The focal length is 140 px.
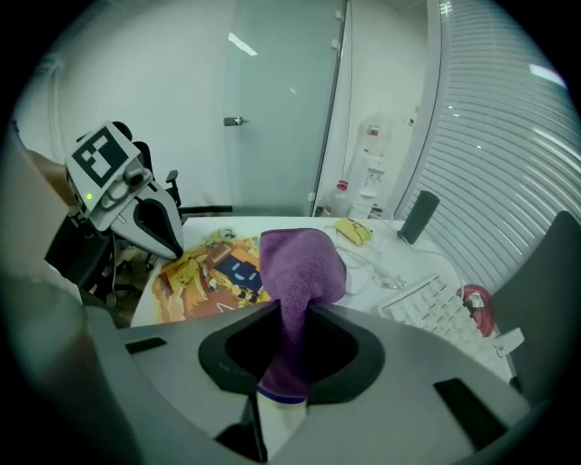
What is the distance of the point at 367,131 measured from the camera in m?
1.183

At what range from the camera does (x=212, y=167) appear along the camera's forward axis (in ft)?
4.064

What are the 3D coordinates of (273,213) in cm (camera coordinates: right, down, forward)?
(-23.9, -22.0, 159.3)

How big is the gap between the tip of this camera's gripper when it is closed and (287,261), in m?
0.034

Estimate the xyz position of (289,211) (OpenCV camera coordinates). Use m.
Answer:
(-0.056, -0.248, 1.573)

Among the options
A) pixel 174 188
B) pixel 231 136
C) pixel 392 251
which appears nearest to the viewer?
pixel 392 251

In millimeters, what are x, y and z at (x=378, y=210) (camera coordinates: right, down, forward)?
(1149, -305, 1690)

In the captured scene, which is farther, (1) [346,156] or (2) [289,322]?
(1) [346,156]

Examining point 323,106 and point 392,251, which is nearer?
point 392,251

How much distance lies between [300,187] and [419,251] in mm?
1280

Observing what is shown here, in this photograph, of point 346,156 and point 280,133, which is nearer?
point 280,133

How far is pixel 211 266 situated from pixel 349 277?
20.0 cm

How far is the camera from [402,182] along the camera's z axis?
376 mm

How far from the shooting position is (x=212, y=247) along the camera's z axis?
0.201 m

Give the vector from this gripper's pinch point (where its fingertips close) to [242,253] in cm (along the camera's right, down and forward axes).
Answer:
(-7.1, -2.1, 9.3)

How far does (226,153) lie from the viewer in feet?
3.712

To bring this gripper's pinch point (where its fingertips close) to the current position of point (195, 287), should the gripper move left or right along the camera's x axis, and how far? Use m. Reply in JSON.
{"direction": "left", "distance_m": 0.118}

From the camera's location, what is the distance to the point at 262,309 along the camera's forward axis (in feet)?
0.285

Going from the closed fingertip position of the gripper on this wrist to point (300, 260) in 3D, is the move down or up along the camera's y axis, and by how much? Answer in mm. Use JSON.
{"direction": "up", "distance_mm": 28}

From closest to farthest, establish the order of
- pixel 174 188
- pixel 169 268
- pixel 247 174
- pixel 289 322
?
1. pixel 289 322
2. pixel 169 268
3. pixel 174 188
4. pixel 247 174

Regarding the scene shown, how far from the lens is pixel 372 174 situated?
1.346m

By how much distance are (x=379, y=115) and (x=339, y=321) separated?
180.5cm

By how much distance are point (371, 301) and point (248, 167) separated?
4.663ft

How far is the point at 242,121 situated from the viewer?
0.969 meters

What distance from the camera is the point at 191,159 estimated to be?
114.3 centimetres

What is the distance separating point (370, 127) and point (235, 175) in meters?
1.518

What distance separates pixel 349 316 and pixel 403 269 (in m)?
0.214
